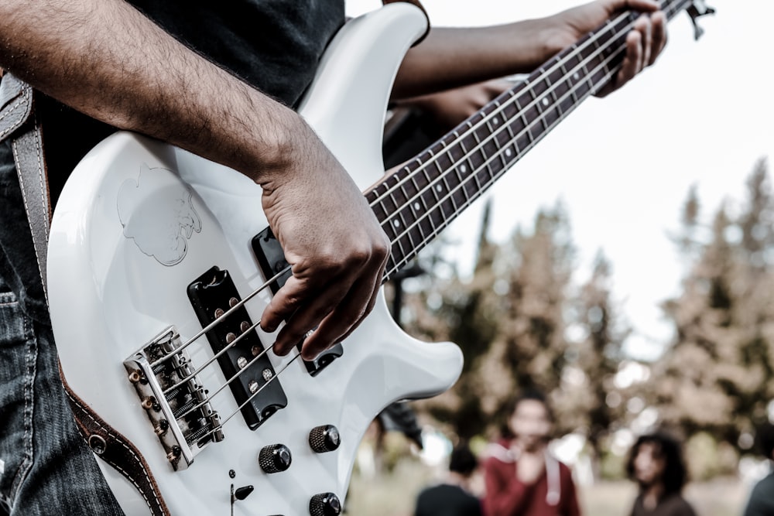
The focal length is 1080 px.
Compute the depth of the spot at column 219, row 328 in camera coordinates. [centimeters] 73.4 cm from the camera.
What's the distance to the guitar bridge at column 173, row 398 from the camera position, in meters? I'd estimate 0.691 m.
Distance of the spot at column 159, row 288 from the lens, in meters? It's 0.701 m away.
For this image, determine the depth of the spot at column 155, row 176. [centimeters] About 71.3 cm.
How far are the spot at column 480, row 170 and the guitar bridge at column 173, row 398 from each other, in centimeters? About 39.1 cm apart.
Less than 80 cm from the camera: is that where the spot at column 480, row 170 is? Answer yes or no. no
